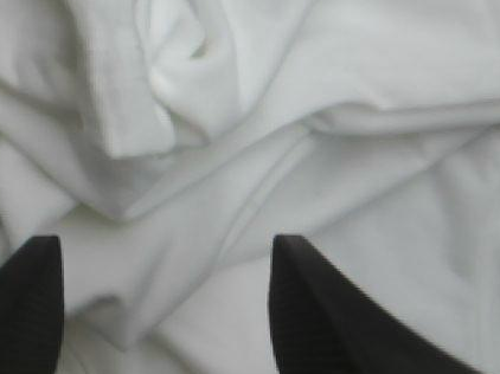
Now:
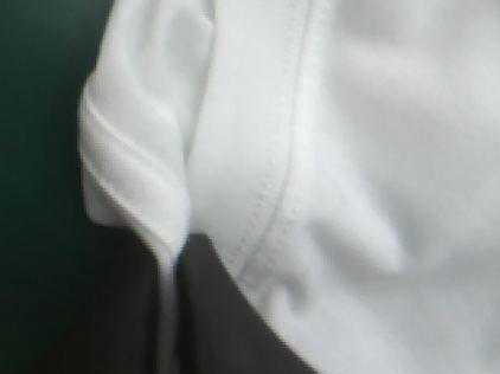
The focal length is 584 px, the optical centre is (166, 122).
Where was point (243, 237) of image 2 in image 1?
out of view
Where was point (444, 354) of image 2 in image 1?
out of view
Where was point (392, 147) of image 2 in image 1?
out of view
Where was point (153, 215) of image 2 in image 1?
out of view
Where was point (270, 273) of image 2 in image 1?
out of view
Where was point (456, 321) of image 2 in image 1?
out of view
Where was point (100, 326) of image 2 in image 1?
on the gripper
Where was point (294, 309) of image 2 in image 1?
out of view
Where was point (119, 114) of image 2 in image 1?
out of view
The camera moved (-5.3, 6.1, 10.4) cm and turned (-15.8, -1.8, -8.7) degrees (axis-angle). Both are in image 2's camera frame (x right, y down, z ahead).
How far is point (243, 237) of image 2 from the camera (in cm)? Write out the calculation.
In image 1: out of view, so can't triangulate
Depth by eye ≈ 11.9 cm
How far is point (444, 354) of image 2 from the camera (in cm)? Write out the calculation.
In image 1: out of view, so can't triangulate
Depth by eye ≈ 13.4 cm
